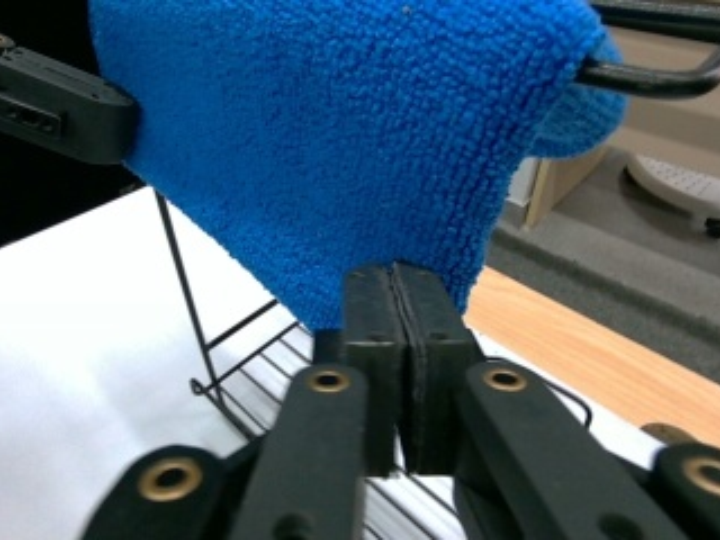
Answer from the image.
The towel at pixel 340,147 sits 12.6 cm from the camera.
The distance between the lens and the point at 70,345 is 37.9 cm.
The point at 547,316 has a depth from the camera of 43.4 cm.
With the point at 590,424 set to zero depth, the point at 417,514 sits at -4.5 cm.
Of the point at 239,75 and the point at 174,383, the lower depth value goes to the point at 239,75.
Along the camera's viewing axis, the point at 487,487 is 6.6 cm out.
